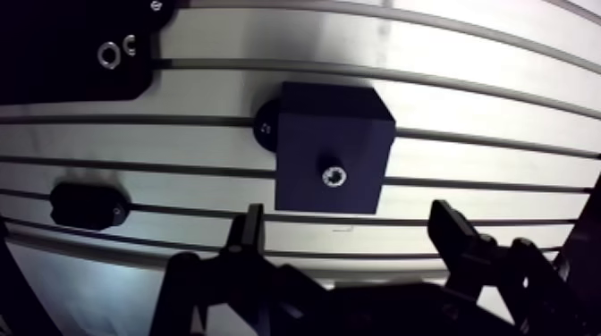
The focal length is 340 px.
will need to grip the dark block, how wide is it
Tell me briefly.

Roughly 2.8 inches.

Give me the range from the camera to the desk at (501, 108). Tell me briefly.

Close to 10.6 inches.

